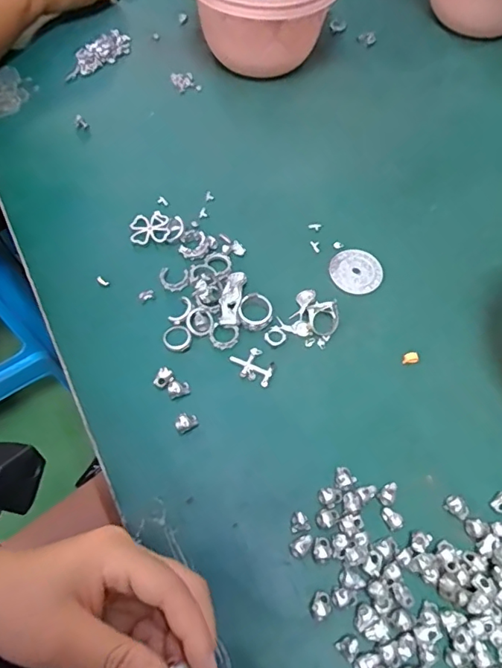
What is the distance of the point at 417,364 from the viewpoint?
37.7 centimetres

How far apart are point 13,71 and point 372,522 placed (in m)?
0.53

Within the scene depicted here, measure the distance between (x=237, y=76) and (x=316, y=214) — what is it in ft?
0.68

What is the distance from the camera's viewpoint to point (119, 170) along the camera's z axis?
1.513ft

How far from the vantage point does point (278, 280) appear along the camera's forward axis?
41.1 cm

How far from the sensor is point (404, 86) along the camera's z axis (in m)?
0.52

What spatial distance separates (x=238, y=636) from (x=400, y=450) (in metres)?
0.16

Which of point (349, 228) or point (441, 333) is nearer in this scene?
point (441, 333)

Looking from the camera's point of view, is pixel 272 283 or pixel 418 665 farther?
pixel 272 283

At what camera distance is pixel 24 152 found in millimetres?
467

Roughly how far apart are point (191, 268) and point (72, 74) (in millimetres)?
267

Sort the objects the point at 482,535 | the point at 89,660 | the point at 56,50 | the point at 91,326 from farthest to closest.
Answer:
the point at 56,50, the point at 91,326, the point at 482,535, the point at 89,660

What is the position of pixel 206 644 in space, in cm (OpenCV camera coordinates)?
(-1.8, 12.7, 20.7)

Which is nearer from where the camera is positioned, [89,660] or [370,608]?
[89,660]

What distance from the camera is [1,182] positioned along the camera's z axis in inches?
17.71

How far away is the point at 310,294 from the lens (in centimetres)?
40.2

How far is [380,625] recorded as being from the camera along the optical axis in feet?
0.96

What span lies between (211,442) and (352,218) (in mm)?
231

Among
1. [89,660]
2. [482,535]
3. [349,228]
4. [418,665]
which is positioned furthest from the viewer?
[349,228]

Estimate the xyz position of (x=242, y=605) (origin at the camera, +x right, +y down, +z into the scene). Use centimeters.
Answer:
(-0.5, 16.3, 30.4)

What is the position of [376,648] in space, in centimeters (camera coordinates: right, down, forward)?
(7.2, 17.9, 28.9)

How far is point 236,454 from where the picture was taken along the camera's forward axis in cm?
34.5

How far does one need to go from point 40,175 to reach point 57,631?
0.38 metres
